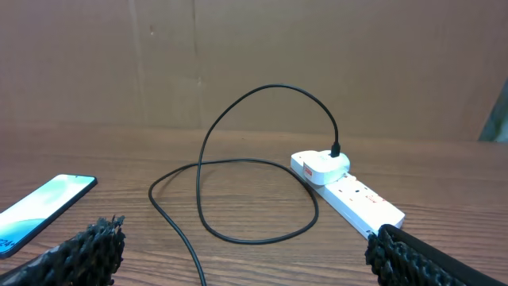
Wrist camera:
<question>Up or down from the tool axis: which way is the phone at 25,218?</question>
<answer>Down.</answer>
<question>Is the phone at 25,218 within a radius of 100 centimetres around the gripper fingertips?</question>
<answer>Yes.</answer>
